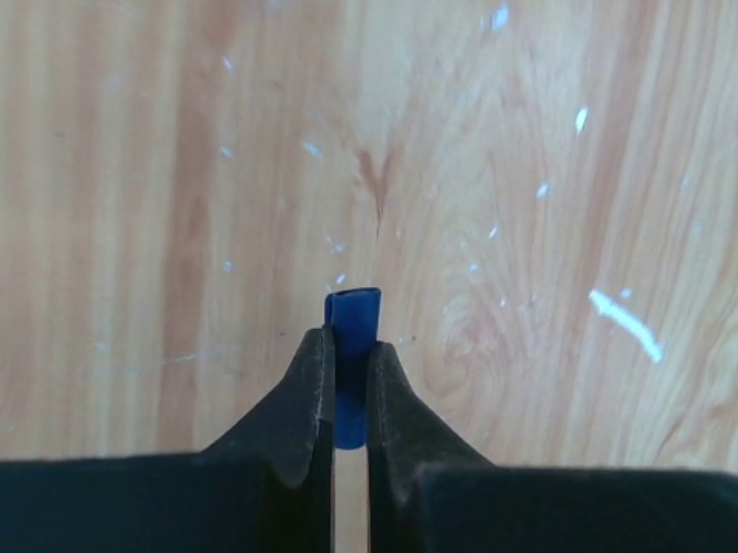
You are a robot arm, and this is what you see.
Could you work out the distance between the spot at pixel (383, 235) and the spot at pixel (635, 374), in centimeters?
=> Approximately 10.0 cm.
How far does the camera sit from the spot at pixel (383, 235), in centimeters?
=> Approximately 20.7 cm.
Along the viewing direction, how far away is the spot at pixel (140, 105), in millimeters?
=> Approximately 204 mm.
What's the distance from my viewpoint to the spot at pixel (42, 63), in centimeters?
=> Approximately 20.3 cm.
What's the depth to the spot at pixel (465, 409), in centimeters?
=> Approximately 21.4 cm.
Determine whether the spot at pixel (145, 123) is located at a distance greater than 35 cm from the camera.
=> No.
